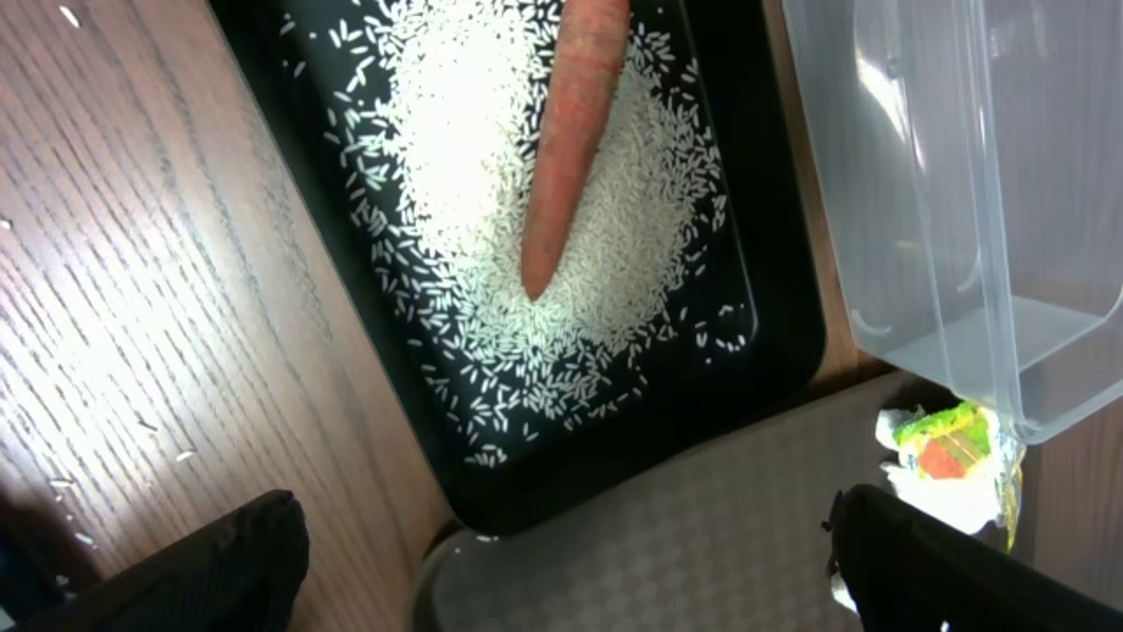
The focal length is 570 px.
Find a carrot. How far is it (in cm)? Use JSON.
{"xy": [590, 46], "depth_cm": 21.5}
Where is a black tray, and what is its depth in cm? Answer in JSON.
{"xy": [720, 388], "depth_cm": 29.5}
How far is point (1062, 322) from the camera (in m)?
0.299
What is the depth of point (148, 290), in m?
0.218
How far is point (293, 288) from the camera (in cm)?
23.3
